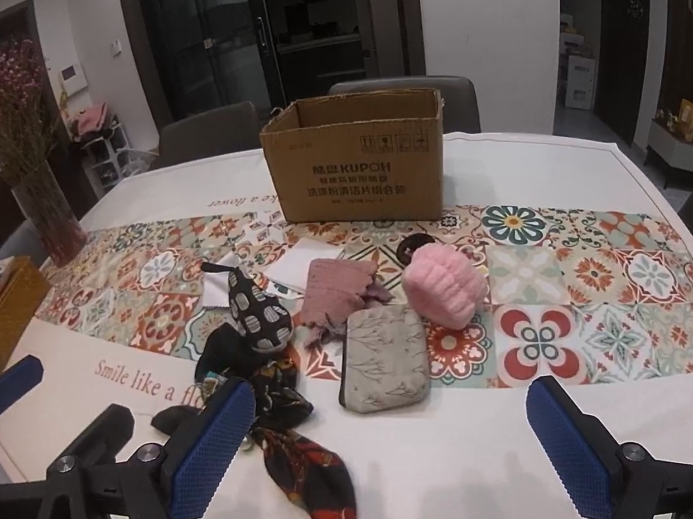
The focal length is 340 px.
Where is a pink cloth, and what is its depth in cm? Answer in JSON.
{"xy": [445, 290], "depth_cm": 30.2}
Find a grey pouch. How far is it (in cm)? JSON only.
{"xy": [386, 358], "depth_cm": 29.8}
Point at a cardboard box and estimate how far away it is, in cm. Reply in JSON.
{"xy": [361, 156], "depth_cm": 40.3}
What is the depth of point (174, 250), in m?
0.497
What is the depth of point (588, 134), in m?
2.431
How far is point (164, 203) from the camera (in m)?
0.642
